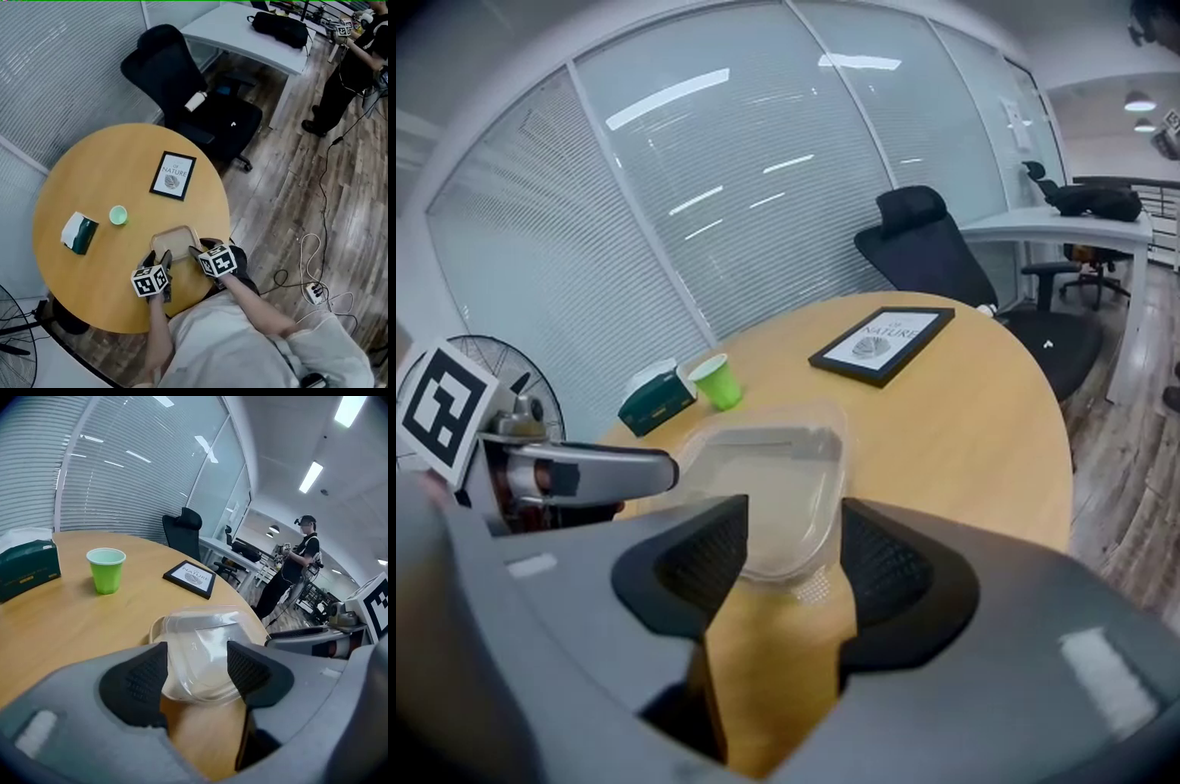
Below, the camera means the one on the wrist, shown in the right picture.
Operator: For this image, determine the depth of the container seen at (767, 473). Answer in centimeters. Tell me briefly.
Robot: The camera is 20.3 cm from the container seen at (767, 473).
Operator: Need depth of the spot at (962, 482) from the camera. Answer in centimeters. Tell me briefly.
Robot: The spot at (962, 482) sits about 13.4 cm away.
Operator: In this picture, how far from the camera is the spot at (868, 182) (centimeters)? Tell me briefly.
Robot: The depth is 77.9 cm.
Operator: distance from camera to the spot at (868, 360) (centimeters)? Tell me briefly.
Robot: I'd estimate 29.7 cm.
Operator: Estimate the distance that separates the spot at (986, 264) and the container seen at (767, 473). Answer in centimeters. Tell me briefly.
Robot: Close to 168.8 cm.
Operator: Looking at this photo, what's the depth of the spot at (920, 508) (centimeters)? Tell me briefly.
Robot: 13.6 cm or so.
